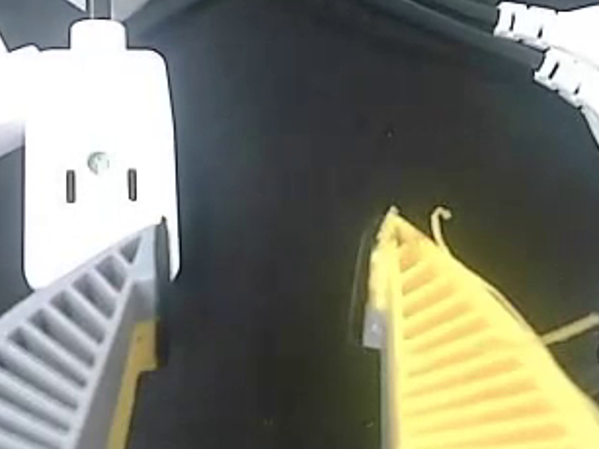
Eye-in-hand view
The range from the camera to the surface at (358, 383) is 7.4 in.
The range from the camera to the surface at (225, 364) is 7.3 in.
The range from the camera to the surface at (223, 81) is 8.1 in.
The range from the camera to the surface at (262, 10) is 8.5 in.
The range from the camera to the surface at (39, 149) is 6.7 in.
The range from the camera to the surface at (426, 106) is 8.4 in.
